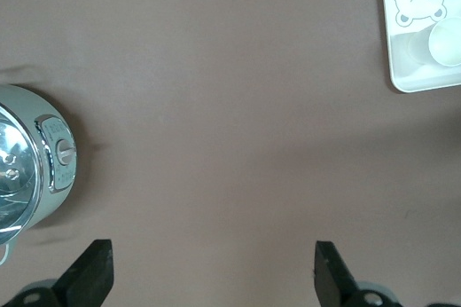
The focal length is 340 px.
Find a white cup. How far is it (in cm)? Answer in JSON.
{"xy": [446, 43], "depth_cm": 53.2}
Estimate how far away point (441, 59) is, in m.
0.536
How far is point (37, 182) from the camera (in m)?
0.492
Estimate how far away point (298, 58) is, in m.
0.614
